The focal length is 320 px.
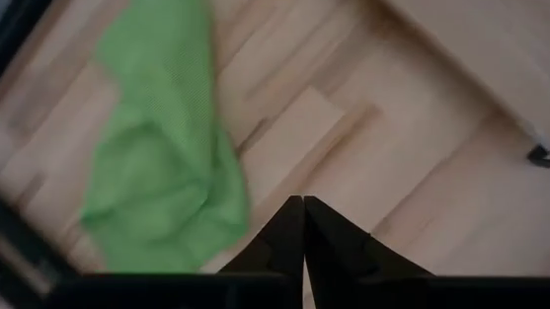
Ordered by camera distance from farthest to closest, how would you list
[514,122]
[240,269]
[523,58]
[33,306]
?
1. [33,306]
2. [514,122]
3. [523,58]
4. [240,269]

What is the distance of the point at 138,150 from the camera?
0.283m

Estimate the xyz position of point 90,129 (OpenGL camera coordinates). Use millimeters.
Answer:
(-187, 25, -321)

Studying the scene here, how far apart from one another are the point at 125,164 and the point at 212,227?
0.321ft

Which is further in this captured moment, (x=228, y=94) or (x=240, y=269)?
(x=228, y=94)

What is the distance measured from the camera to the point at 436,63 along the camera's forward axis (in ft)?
0.931

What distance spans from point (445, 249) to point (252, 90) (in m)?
0.235

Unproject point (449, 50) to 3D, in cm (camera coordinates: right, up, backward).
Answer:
(13.2, 7.8, -24.1)

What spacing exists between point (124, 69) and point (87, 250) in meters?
0.190

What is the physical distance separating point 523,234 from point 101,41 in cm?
43.1

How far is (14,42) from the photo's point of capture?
0.319m

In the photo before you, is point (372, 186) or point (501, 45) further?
point (372, 186)

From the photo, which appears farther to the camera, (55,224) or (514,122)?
(55,224)

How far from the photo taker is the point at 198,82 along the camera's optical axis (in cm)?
28.3

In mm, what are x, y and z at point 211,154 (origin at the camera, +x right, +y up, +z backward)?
(-58, 0, -293)

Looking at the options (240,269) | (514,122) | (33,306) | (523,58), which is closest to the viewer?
(240,269)

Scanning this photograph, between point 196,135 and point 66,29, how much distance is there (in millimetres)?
180

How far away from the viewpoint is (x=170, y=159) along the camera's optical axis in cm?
29.0

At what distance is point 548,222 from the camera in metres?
0.289

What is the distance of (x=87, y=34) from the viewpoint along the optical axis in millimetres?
315

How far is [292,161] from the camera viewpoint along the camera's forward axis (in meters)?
0.303

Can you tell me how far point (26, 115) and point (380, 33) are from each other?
1.185 ft

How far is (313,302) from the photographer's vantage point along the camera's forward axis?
309mm
